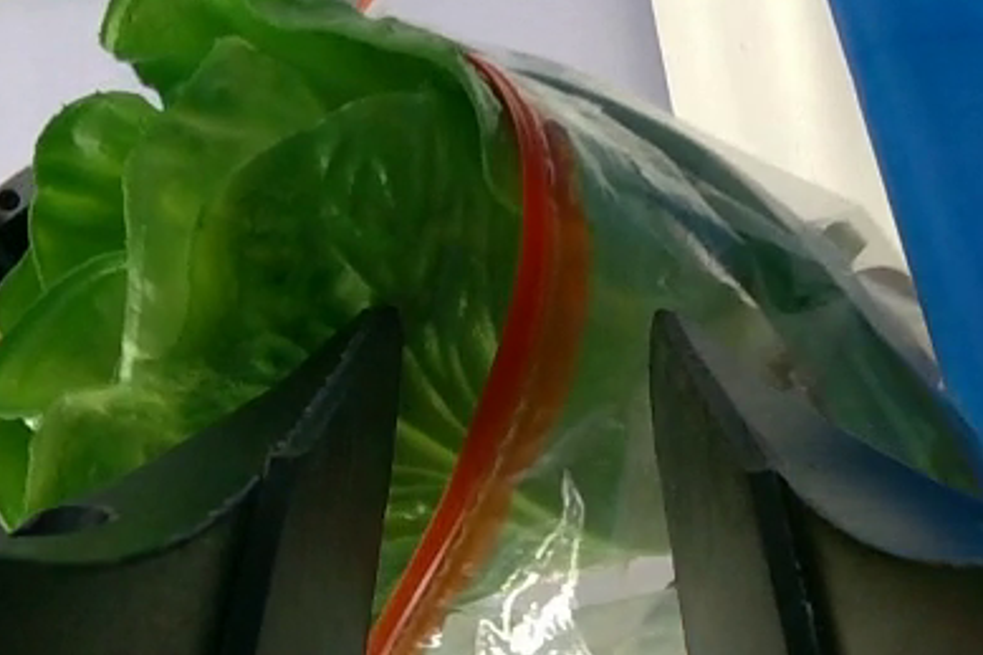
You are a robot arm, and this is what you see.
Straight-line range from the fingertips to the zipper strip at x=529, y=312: 0.009 meters.
